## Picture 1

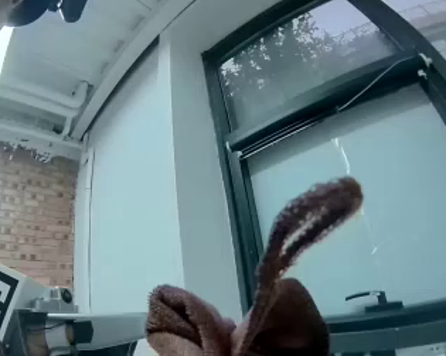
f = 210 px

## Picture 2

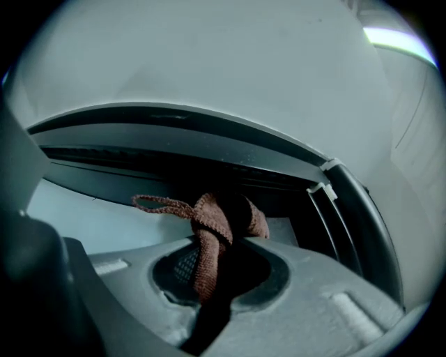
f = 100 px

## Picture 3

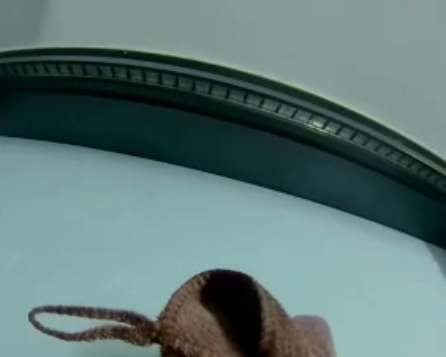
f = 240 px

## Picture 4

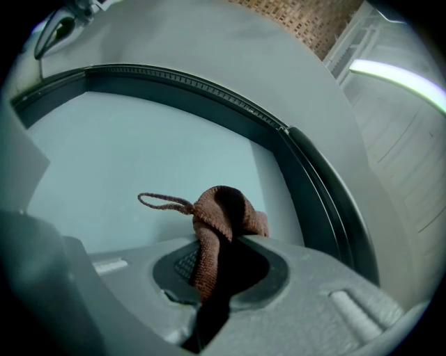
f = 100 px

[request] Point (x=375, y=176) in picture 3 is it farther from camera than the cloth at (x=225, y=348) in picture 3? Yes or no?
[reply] Yes.
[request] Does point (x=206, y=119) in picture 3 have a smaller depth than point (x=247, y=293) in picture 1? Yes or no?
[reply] Yes.
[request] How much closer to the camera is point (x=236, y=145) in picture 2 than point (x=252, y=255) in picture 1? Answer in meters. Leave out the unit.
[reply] 0.700
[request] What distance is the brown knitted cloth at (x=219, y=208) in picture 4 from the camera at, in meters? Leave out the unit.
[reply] 0.099
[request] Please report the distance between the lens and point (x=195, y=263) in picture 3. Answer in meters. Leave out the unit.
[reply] 0.151
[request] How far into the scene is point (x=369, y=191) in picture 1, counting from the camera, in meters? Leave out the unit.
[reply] 0.679
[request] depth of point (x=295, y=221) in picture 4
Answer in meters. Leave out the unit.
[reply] 0.182
